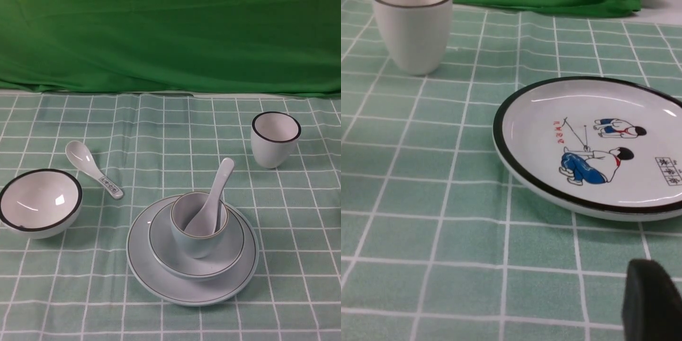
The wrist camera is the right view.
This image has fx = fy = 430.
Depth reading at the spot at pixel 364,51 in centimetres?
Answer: roughly 45.1 centimeters
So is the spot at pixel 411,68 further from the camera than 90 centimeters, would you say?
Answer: no
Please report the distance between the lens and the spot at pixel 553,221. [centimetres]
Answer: roughly 28.7 centimeters
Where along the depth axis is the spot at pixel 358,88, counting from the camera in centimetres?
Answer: roughly 39.9 centimeters
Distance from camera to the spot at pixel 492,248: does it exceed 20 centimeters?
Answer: yes
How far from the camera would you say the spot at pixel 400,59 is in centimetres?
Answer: roughly 42.7 centimeters
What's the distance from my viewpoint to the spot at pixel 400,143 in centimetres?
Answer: roughly 34.2 centimeters
